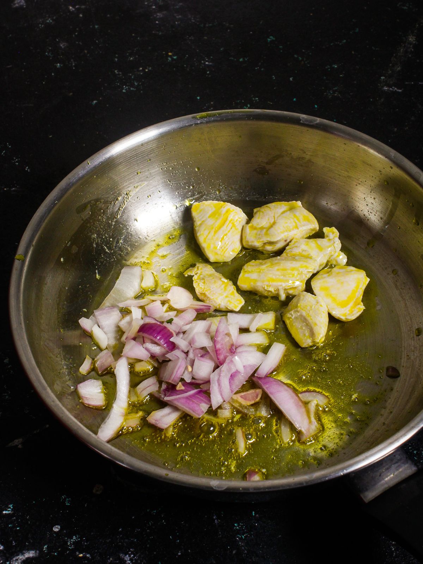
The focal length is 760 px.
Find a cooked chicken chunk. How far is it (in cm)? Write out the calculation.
Location: (291, 265)
Edge pixels: (241, 289), (339, 242)
Apparent span = √((339 − 241)² + (289 − 242)²) = 109 px
Real span ≈ 6.3 cm
Depth = focal length × real span / apparent span = 760 × 6.3 / 109 = 43.9 cm
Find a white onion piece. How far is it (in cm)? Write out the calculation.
Location: (117, 404)
Edge pixels: (109, 440), (126, 359)
Apparent span = √((126 − 109)² + (440 − 359)²) = 83 px
Real span ≈ 4.3 cm
Depth = focal length × real span / apparent span = 760 × 4.3 / 83 = 39.4 cm
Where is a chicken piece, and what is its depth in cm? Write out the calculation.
Location: (278, 226)
Edge pixels: (242, 237), (312, 215)
Apparent span = √((312 − 242)² + (237 − 215)²) = 73 px
Real span ≈ 4.4 cm
Depth = focal length × real span / apparent span = 760 × 4.4 / 73 = 45.8 cm
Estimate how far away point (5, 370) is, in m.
0.424
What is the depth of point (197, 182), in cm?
48.1
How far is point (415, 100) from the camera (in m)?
0.529
